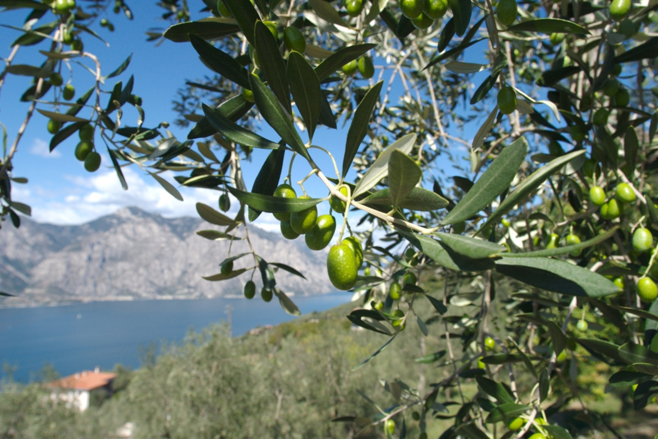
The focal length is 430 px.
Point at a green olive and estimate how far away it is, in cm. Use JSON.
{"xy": [341, 266], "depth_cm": 21.3}
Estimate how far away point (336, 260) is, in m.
0.214
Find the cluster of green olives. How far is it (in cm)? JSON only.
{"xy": [322, 235], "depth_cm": 23.3}
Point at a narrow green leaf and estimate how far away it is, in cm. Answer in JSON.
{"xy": [556, 276], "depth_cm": 17.1}
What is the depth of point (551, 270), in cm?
17.0
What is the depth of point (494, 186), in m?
0.183
